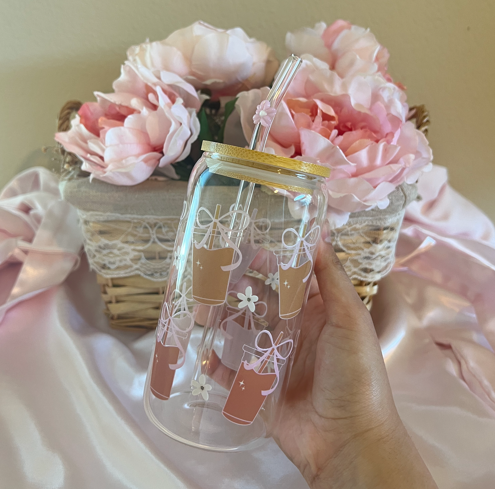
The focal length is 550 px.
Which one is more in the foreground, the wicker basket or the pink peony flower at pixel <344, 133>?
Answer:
The pink peony flower is closer.
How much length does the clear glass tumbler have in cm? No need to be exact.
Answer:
17 cm end to end.
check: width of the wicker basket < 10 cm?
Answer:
nope
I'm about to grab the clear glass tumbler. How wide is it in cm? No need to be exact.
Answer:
Probably around 8 cm.
